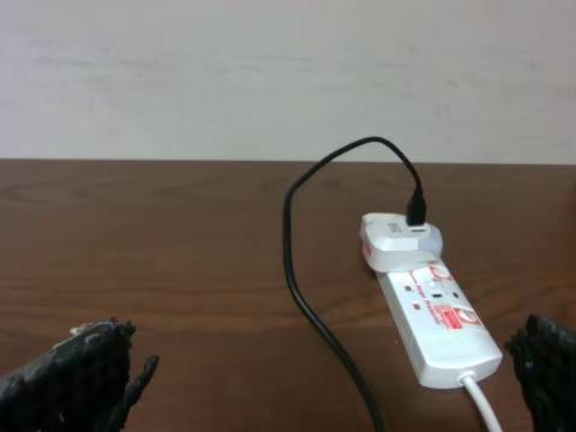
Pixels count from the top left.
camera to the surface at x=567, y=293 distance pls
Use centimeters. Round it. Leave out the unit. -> 37
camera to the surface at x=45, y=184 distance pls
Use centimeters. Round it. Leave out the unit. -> 54
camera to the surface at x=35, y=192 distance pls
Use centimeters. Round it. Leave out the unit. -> 52
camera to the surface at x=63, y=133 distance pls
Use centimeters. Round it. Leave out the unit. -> 59
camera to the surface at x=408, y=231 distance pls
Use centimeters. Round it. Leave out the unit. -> 35
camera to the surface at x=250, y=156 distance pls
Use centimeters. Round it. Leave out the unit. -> 62
